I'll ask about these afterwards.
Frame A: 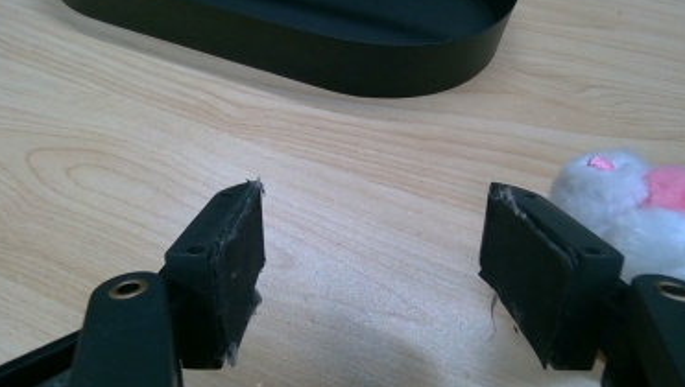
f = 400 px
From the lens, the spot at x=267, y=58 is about 7.9 inches away.
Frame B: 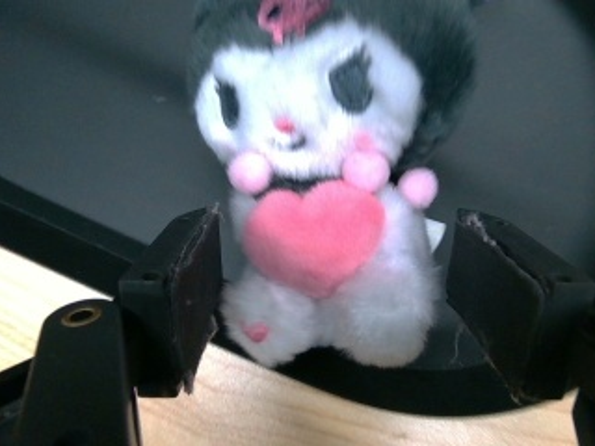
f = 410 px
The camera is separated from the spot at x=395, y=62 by 3.5 inches.
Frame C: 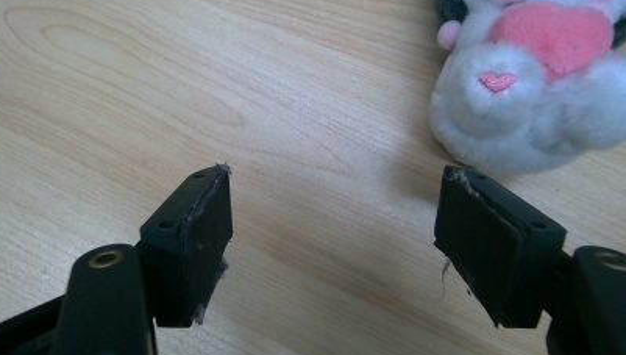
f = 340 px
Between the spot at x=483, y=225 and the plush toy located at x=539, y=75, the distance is 1.8 inches.
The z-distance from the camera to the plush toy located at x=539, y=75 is 3.6 inches.
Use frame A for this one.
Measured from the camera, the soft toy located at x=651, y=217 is 4.0 inches away.
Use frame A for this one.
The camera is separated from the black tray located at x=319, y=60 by 7.5 inches.
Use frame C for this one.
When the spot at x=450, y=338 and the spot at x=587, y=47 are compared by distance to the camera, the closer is the spot at x=587, y=47.
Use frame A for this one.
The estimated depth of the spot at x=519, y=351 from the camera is 5.0 inches.
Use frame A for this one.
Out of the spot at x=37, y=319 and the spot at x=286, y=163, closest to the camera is the spot at x=37, y=319.
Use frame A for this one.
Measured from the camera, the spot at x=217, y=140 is 7.0 inches away.
